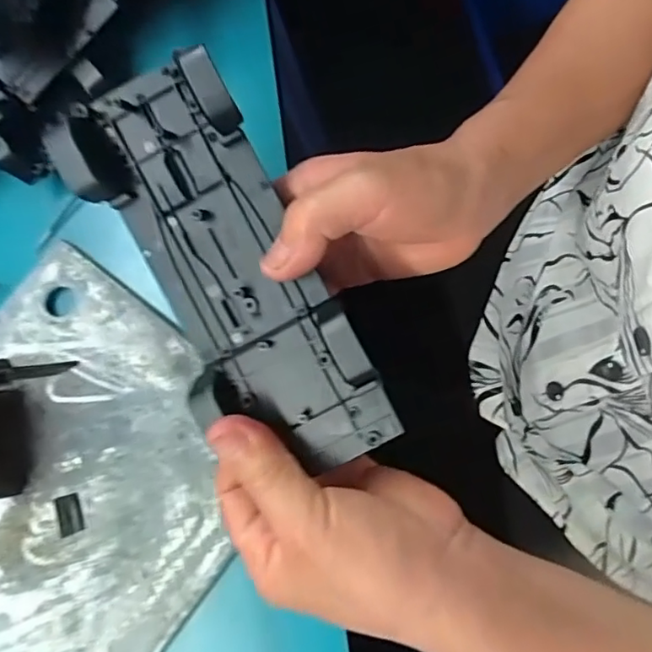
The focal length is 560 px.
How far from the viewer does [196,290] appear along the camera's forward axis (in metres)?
0.268

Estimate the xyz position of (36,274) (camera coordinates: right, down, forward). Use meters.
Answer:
(-0.169, -0.033, 0.358)

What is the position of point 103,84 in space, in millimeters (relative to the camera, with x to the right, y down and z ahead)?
(-129, -143, 337)

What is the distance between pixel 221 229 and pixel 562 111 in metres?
0.184

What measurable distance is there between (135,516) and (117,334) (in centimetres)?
9.9

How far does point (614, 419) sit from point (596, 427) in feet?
0.040

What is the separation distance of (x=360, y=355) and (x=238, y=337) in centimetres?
6.0

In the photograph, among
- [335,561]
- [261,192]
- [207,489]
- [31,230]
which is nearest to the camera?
[335,561]

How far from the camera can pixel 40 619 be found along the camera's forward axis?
1.082ft

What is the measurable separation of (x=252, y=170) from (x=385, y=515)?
0.160 metres

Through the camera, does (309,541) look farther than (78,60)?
No

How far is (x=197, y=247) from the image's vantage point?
0.865ft

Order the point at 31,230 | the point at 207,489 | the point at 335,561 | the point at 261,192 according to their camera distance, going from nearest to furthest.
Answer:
the point at 335,561 → the point at 261,192 → the point at 207,489 → the point at 31,230

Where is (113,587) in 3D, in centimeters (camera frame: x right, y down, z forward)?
(-10.7, 13.4, 32.5)

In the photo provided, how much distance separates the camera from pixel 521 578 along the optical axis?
245mm

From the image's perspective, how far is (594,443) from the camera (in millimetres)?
341

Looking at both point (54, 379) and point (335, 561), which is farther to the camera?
point (54, 379)

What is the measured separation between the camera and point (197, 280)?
267mm

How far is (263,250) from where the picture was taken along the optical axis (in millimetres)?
256

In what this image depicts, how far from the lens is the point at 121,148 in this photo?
0.263 m

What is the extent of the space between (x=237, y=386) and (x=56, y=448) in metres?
0.138

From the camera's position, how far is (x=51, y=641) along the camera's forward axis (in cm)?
32.8
